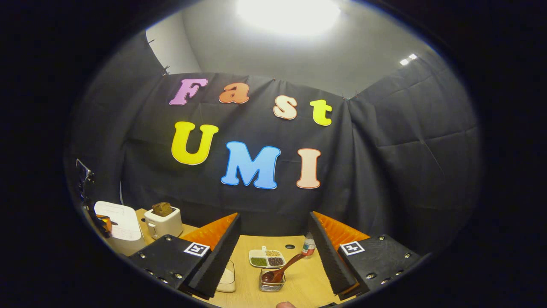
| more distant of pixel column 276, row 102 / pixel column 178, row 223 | pixel column 276, row 102 |
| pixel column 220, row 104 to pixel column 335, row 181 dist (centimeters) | 103.5 |
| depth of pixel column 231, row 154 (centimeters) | 82.7 |
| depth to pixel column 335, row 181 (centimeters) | 89.3 |
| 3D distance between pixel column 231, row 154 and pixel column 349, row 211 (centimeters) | 90.5 |
